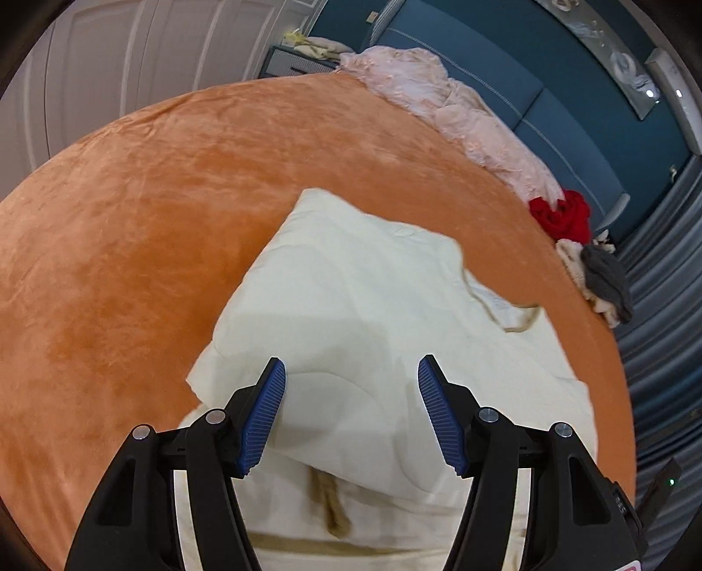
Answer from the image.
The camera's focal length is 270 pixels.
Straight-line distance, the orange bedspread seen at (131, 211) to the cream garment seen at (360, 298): 210 mm.
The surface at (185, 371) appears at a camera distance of 140 mm.
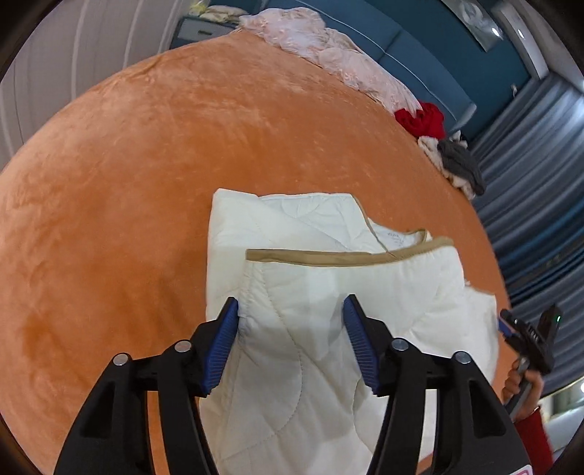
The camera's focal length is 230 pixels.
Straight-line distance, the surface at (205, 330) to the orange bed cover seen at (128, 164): 202 mm.
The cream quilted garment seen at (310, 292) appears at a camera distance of 142 mm.
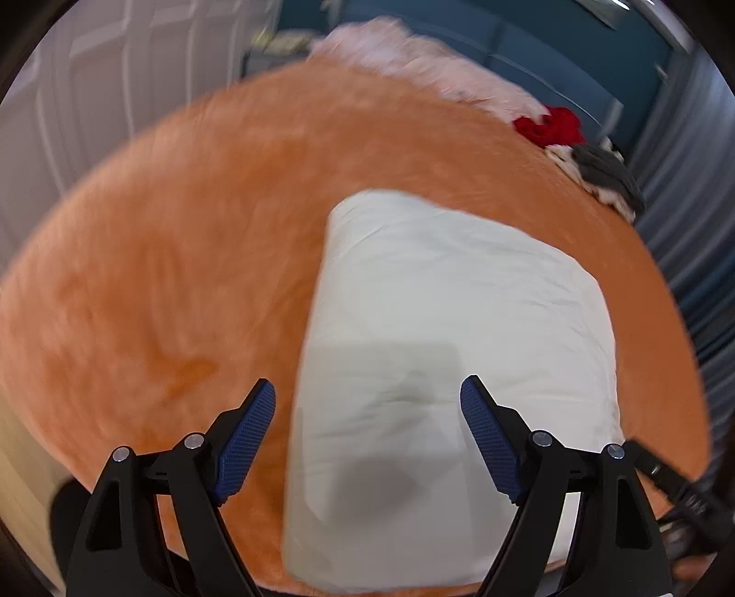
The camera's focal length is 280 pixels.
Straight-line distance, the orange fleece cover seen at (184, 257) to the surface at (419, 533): 277 mm.
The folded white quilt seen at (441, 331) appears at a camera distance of 161 mm.
